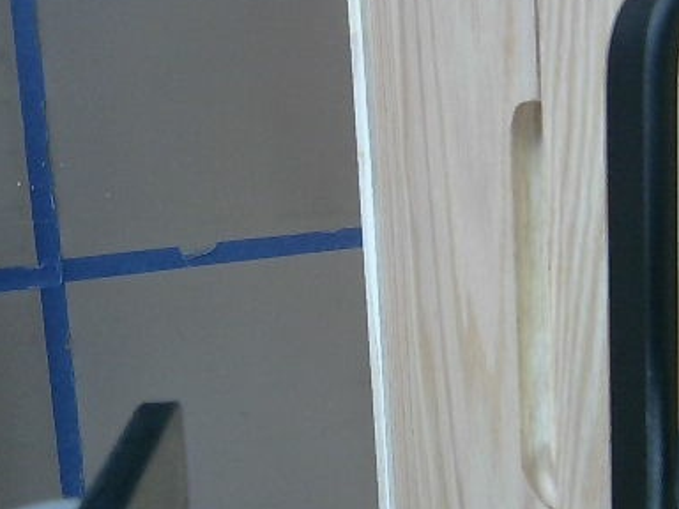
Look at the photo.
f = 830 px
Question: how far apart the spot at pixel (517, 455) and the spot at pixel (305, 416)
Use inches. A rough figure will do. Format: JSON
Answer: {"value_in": 6}

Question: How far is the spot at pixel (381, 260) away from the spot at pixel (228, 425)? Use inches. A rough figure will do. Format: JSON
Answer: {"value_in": 4}

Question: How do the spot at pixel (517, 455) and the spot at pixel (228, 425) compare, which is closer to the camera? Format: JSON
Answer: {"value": "spot at pixel (517, 455)"}

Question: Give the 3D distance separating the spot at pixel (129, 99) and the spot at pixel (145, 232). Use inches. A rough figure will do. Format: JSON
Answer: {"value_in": 2}

